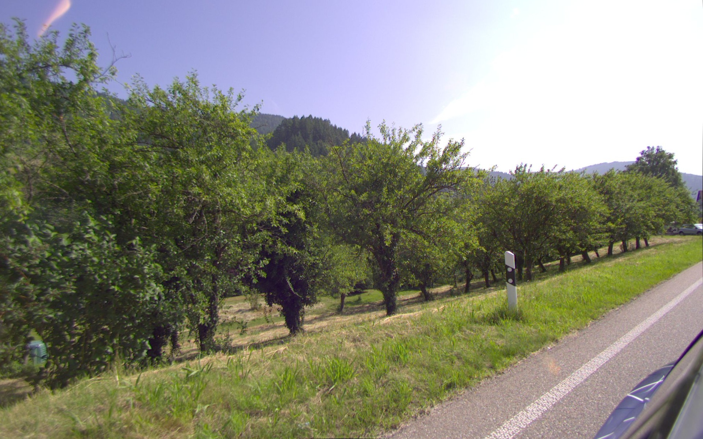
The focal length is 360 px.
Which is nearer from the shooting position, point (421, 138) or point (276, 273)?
point (421, 138)

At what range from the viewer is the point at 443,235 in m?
10.4

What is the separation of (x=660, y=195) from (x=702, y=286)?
20.5 m

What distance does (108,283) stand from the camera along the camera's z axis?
17.6 feet

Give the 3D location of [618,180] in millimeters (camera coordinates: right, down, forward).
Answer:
(16433, -2005, 21933)

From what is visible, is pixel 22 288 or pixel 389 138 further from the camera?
pixel 389 138

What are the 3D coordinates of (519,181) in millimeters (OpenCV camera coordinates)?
(8528, -1629, 17988)

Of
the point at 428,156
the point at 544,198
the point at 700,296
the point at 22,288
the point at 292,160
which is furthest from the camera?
the point at 544,198

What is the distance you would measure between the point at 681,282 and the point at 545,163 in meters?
7.12

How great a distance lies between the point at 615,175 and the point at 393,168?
847 inches

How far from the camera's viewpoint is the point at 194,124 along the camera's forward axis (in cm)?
725

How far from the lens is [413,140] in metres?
9.49

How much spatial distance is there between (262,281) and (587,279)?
10592 mm

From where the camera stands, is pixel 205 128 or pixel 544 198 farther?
pixel 544 198

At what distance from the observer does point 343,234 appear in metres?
10.00

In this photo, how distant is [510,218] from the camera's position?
17.9m

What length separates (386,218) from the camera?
9.40m

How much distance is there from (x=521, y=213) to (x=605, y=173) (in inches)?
424

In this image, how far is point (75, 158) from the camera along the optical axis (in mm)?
5973

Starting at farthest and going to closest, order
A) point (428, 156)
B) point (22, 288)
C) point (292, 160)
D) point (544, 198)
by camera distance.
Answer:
1. point (544, 198)
2. point (292, 160)
3. point (428, 156)
4. point (22, 288)

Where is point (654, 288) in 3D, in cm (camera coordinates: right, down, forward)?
(688, 158, 812)

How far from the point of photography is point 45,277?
478 cm

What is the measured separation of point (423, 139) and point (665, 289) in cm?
622
